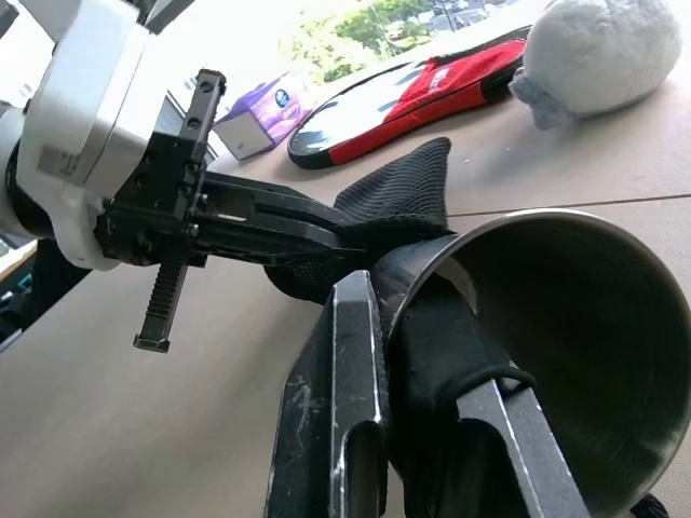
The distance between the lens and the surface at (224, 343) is 11 inches.
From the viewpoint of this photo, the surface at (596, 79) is 10 inches away.
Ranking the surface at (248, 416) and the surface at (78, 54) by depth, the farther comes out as the surface at (248, 416).
